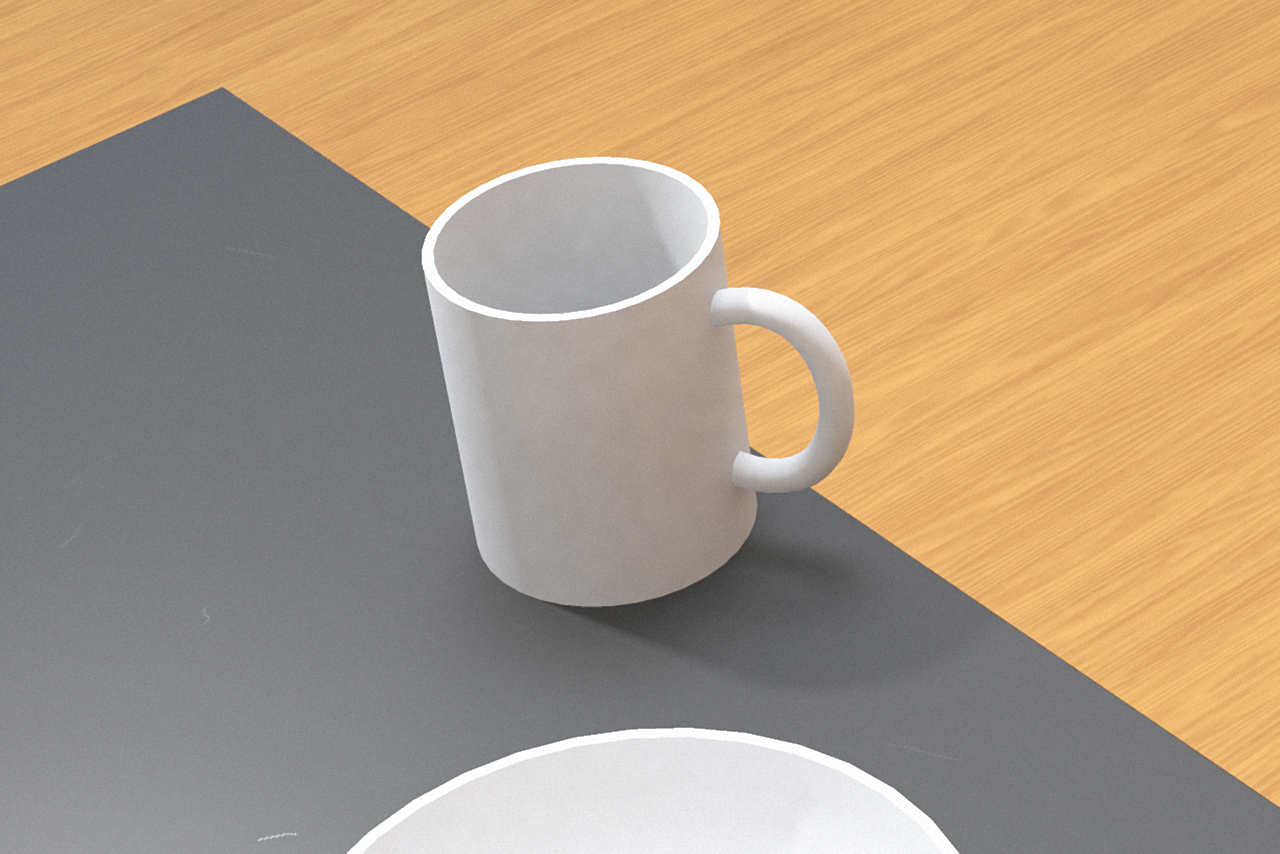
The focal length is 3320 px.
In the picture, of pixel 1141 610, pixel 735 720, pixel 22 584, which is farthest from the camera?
pixel 1141 610

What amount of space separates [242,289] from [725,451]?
234 mm

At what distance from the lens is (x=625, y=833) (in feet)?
2.68

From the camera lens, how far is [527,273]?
3.150ft

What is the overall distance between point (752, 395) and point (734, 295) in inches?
51.44

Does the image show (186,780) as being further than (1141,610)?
No

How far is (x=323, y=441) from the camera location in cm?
101.9

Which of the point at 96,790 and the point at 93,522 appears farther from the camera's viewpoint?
the point at 93,522

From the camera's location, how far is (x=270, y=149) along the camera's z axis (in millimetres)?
1169

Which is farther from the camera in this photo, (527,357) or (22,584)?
(22,584)

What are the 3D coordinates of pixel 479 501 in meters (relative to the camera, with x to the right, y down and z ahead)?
(-0.045, 0.021, 0.940)

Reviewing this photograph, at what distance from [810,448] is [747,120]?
159.5 centimetres

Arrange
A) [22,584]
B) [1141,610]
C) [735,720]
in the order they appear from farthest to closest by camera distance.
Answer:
[1141,610] → [22,584] → [735,720]

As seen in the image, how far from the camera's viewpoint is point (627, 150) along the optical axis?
2485mm

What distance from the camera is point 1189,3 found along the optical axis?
2.56m

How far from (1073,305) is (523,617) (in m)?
1.35

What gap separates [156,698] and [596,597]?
0.413 feet

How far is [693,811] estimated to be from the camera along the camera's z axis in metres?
0.81

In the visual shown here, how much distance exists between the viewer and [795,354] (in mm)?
2239

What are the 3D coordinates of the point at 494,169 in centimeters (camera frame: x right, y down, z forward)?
(-10.9, -19.3, 248.7)

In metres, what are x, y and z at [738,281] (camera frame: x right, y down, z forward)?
(0.069, -0.102, 2.321)

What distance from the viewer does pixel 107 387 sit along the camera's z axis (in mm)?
1059

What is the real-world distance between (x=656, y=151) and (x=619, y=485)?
1.58 meters
